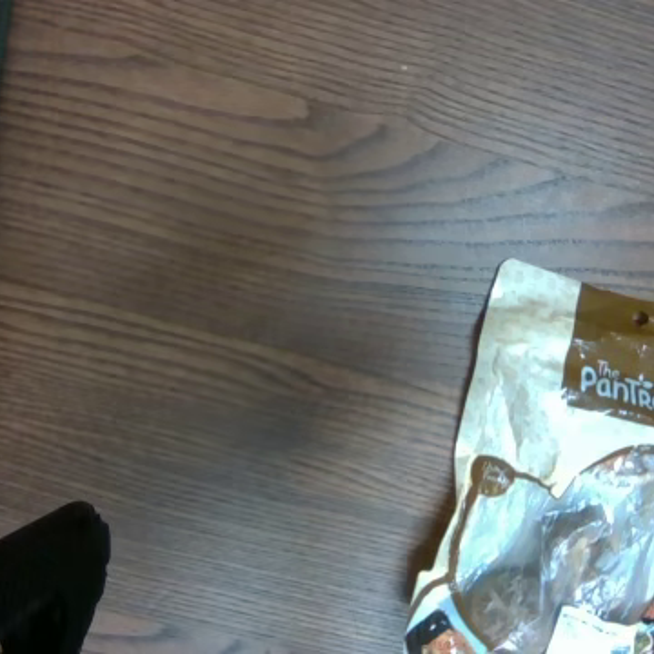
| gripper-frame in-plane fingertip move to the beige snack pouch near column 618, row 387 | right: 0.102 metres, down: 0.080 metres |
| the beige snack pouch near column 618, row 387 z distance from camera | 0.288 metres |
